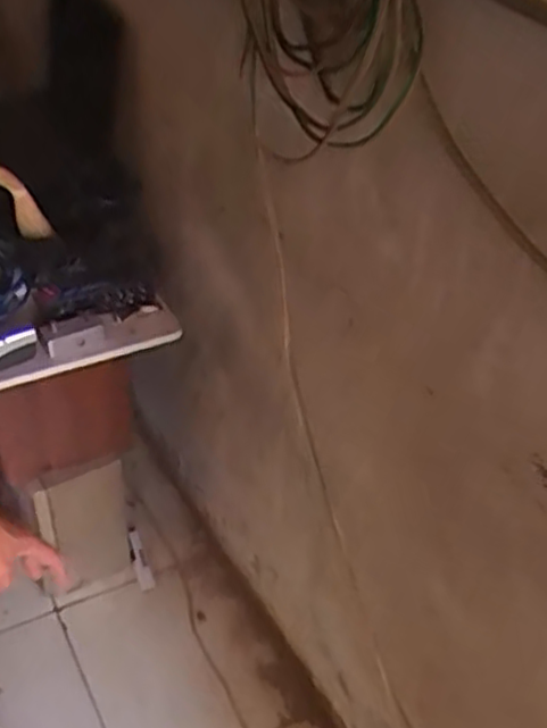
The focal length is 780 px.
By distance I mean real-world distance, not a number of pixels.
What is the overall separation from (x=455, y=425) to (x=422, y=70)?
328 millimetres

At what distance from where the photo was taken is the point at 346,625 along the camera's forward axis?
1.156m

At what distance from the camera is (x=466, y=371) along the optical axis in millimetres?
764

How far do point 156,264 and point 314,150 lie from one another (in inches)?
24.92

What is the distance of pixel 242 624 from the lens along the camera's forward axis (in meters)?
1.460

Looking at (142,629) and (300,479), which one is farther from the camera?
(142,629)

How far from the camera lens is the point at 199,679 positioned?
1382 millimetres

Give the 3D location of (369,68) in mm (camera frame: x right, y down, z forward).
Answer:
(78, -243, 700)

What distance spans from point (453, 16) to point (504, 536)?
18.35 inches

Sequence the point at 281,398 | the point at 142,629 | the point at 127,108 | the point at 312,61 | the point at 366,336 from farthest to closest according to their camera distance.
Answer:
the point at 142,629, the point at 127,108, the point at 281,398, the point at 366,336, the point at 312,61

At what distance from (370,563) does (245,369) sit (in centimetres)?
34.9

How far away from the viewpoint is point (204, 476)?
5.040 feet

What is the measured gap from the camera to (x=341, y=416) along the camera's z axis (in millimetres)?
969

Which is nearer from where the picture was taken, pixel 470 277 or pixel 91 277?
pixel 470 277

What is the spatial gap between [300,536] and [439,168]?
0.675m

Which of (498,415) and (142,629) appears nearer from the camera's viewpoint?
(498,415)

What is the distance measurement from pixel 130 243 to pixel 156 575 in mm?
650

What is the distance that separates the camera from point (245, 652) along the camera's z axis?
4.676 feet

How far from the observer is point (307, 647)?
1.342 m

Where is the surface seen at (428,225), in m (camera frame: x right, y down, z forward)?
(0.139, -0.122, 0.743)

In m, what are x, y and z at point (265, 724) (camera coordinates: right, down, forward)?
(-0.013, 0.647, 1.328)

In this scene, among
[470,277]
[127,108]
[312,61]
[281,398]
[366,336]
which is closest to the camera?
[470,277]

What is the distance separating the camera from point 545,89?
591mm
